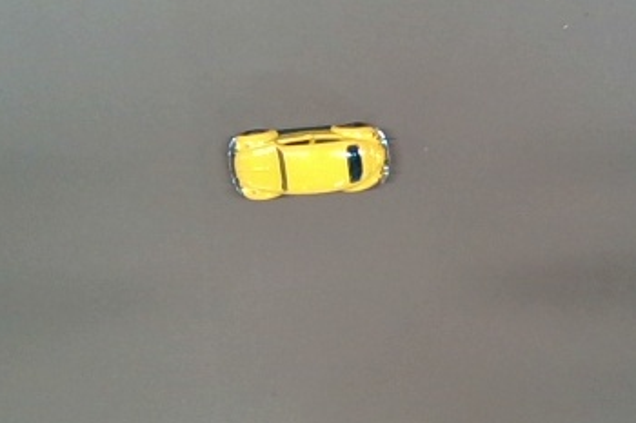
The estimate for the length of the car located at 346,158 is 4.3 inches.
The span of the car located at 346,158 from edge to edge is 1.8 inches.
